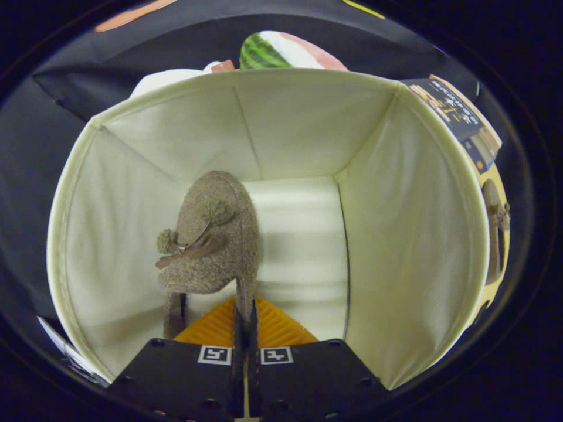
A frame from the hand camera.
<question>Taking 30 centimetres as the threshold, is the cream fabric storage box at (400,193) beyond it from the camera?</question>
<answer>no</answer>
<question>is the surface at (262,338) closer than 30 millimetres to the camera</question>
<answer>no</answer>
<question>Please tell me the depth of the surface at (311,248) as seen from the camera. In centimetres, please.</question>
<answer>Approximately 21.3 centimetres.</answer>
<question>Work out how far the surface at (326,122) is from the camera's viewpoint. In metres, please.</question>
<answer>Looks like 0.127 metres.</answer>
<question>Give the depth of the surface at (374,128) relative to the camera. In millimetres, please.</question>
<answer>I'd say 130 millimetres.</answer>
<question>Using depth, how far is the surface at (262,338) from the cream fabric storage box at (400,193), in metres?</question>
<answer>That's roughly 0.135 metres.</answer>
